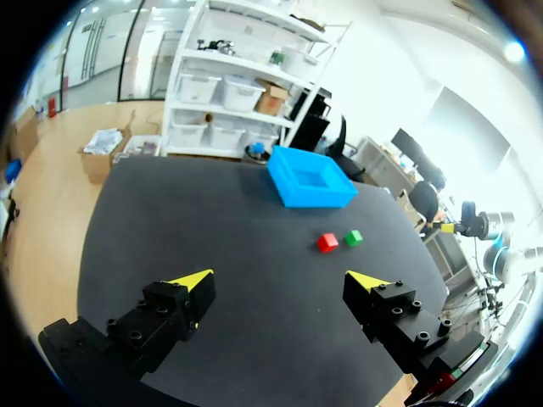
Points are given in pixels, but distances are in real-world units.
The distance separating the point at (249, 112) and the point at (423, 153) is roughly two thousand eight hundred forty-four millimetres.
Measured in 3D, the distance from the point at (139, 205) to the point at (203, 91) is one thousand one hundred forty-seven millimetres.
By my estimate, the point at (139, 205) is two hundred fifty millimetres from the camera.
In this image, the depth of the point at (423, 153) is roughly two thousand one hundred ninety-seven millimetres.
